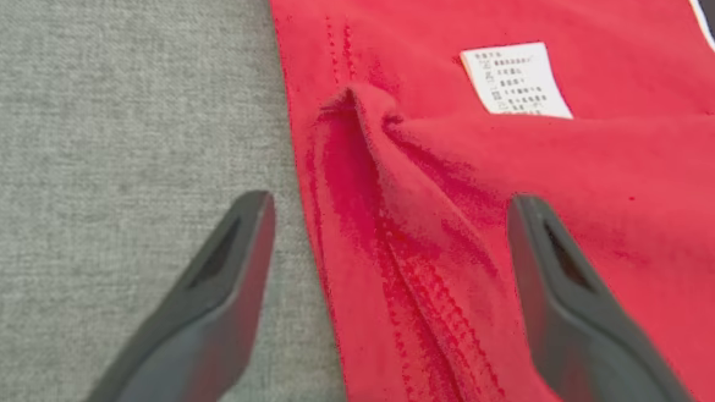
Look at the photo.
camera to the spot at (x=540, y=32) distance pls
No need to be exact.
0.18 m
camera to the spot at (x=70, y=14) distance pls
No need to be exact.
0.14 m
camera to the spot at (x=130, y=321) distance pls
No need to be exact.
0.12 m
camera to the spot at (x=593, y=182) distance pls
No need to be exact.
0.15 m
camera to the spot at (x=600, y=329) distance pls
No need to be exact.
0.08 m
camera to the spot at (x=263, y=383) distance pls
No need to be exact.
0.12 m
